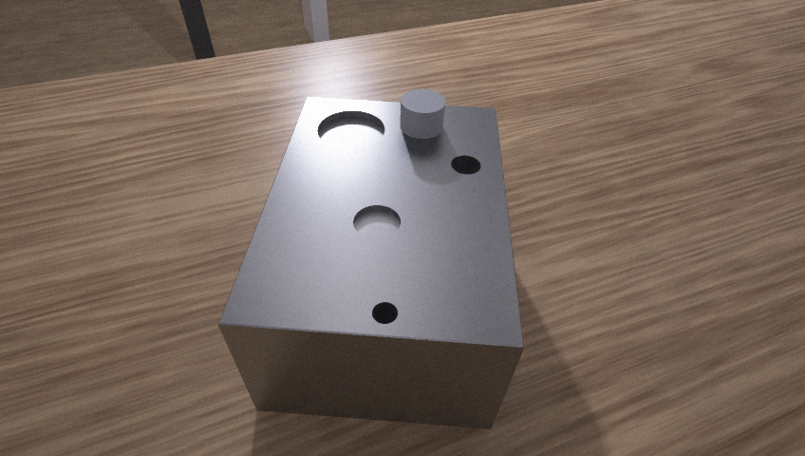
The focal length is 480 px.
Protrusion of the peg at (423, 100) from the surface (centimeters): 1.6 centimetres
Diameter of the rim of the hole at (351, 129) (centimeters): 3.7 centimetres
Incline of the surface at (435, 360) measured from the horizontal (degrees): 90°
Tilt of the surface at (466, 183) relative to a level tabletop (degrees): 0°
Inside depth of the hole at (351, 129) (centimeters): 0.4 centimetres
